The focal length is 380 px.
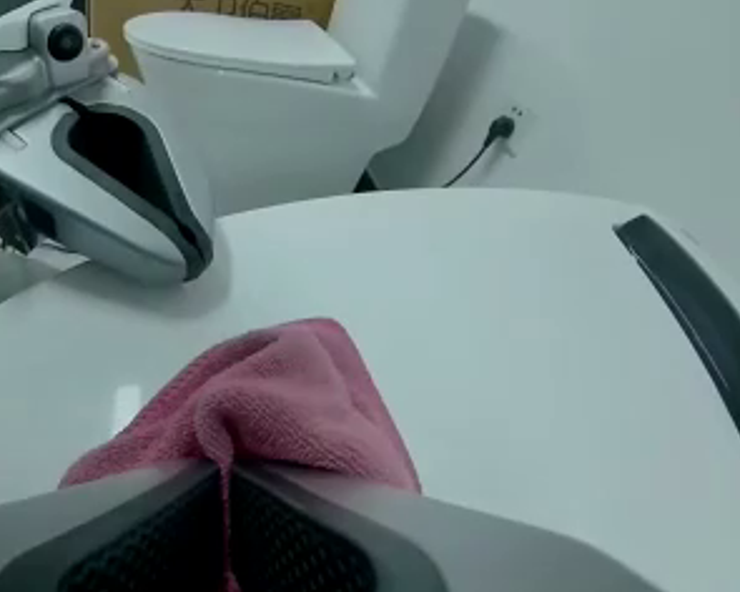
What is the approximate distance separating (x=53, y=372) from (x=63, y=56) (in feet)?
0.464

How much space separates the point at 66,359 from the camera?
4.44 inches

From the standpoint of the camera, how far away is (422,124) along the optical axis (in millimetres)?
883

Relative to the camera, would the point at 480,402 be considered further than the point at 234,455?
Yes

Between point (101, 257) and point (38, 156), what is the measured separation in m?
0.050

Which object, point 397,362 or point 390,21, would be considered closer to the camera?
point 397,362

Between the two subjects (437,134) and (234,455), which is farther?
(437,134)

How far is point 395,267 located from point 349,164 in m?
0.637

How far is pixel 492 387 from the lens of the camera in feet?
0.571

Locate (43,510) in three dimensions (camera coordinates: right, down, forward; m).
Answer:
(-0.058, 0.045, 0.050)

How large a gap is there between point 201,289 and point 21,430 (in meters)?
0.095

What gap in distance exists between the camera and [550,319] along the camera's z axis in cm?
21.4

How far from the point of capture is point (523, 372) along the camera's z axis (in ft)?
0.606

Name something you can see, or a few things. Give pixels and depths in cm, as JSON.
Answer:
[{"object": "cloth", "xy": [274, 400], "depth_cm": 10.6}]

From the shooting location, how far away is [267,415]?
0.103 meters

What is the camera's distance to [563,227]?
28.3cm

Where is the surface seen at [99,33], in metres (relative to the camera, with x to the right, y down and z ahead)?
(-0.646, -0.699, 0.671)

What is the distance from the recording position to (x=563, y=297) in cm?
22.9
